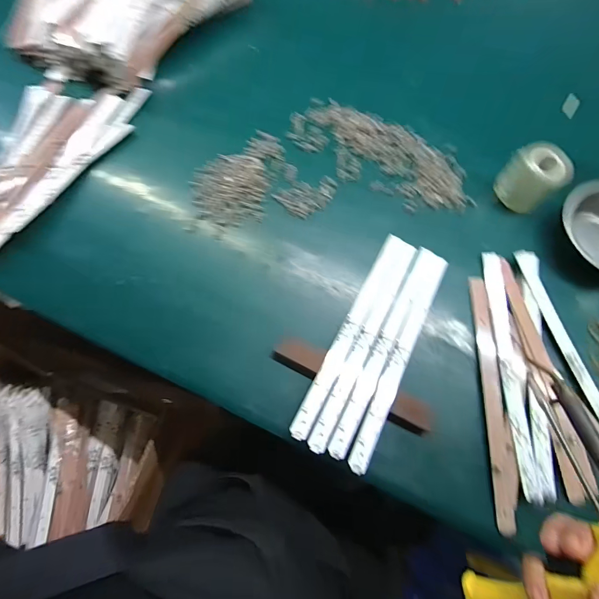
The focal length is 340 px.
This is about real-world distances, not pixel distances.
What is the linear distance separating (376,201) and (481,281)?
6.99 inches

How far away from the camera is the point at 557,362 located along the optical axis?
0.428 meters

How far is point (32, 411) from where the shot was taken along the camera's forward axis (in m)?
0.669

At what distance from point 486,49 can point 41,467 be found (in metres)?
1.170

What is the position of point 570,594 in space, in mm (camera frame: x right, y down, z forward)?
(189, 206, 240)

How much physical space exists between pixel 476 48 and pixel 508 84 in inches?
3.75

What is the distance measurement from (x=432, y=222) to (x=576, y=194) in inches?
7.68

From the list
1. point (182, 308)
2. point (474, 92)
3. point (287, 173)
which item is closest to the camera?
point (182, 308)

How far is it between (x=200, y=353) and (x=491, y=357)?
1.168ft

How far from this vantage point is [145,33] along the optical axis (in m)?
0.506

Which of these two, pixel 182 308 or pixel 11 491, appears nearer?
pixel 182 308

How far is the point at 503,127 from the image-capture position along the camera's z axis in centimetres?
62.0

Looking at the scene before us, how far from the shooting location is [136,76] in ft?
1.742

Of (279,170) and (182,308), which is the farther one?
(279,170)

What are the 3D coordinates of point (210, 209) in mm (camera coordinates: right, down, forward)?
(-122, -124, 474)

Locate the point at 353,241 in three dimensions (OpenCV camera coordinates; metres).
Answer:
(0.073, -0.080, 0.468)

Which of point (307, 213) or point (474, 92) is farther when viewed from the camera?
point (474, 92)

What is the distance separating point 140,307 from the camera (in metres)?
0.445

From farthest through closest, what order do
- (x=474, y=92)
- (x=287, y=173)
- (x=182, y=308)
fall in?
(x=474, y=92) → (x=287, y=173) → (x=182, y=308)

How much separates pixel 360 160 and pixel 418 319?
248 millimetres

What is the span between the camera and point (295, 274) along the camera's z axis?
45.8cm

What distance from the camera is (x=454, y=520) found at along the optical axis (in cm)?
36.9

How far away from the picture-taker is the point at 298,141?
0.513 meters
